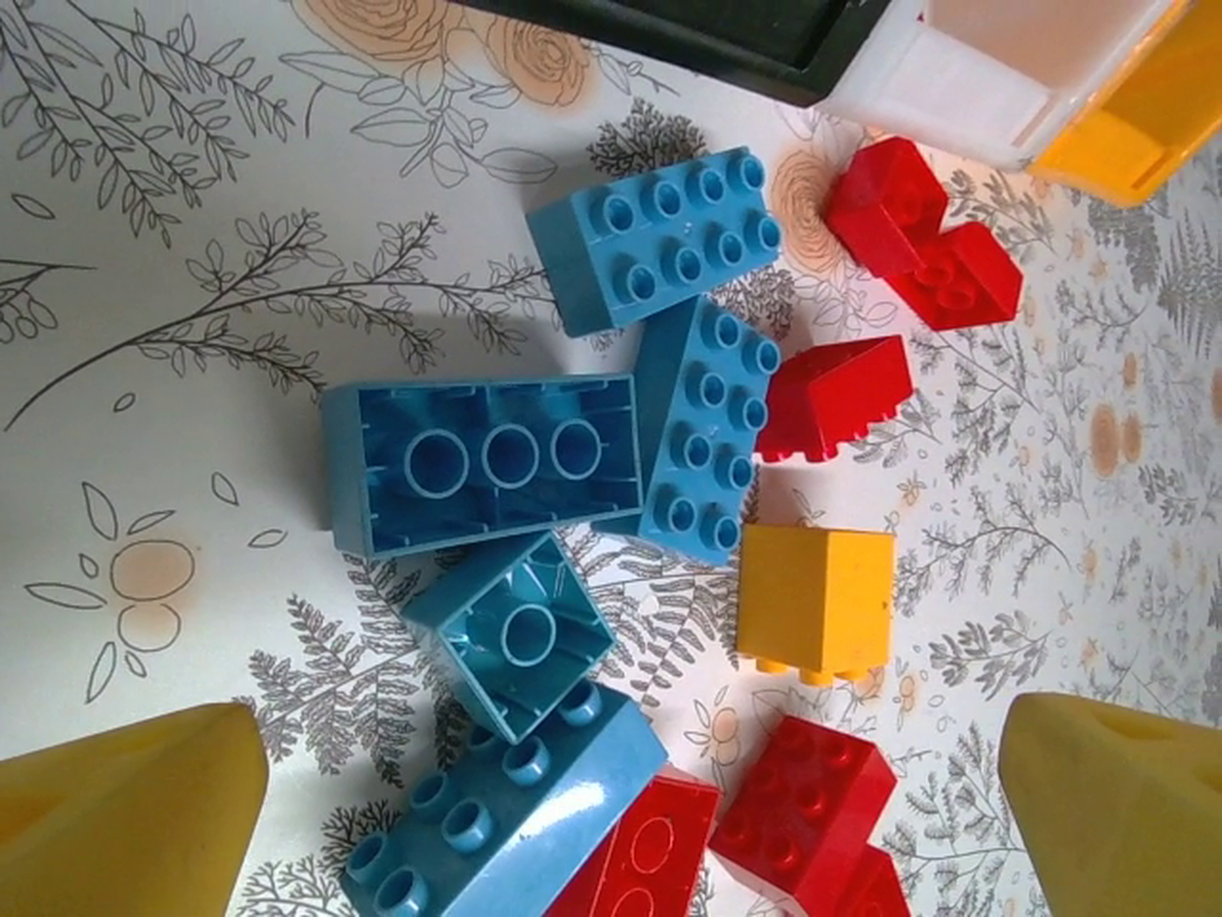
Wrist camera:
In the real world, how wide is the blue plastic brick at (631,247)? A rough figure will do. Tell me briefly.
Somewhere near 3 cm.
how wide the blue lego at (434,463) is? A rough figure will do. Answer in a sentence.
I'd put it at 3 cm.
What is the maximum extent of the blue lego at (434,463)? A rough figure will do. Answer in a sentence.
I'd put the blue lego at (434,463) at 7 cm.
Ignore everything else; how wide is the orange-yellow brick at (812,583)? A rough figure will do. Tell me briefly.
The orange-yellow brick at (812,583): about 4 cm.
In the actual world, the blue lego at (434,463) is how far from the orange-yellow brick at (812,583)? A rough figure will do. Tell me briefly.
Around 11 cm, point to point.
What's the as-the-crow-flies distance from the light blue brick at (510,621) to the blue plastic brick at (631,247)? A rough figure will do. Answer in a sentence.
That's roughly 9 cm.
